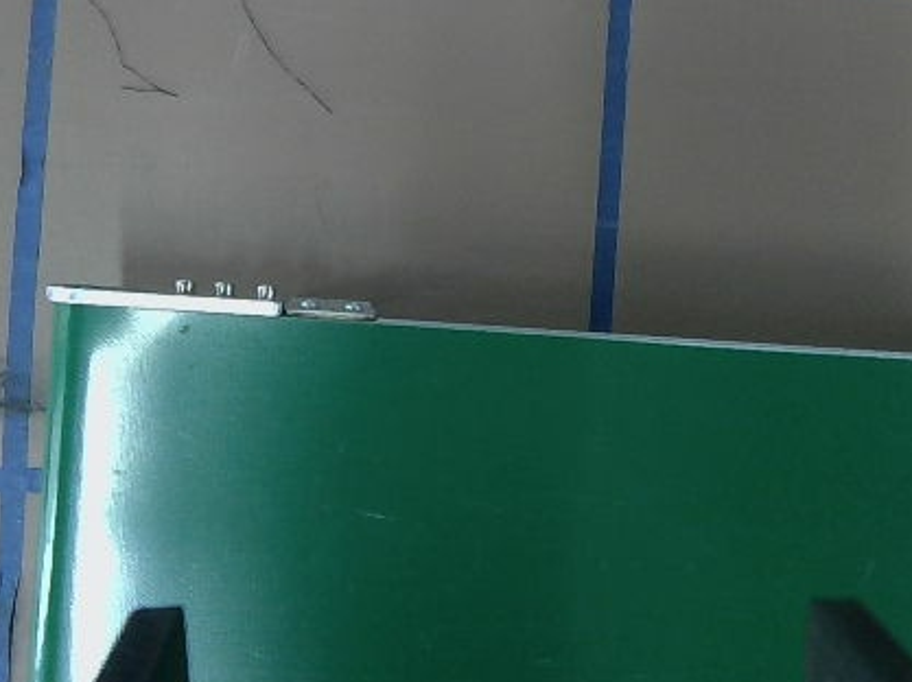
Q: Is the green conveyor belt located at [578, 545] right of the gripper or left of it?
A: right
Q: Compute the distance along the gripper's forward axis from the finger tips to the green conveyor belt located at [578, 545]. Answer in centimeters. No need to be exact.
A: 20 cm
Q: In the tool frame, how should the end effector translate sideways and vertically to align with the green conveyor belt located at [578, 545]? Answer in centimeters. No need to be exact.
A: 5 cm to the right and 7 cm down
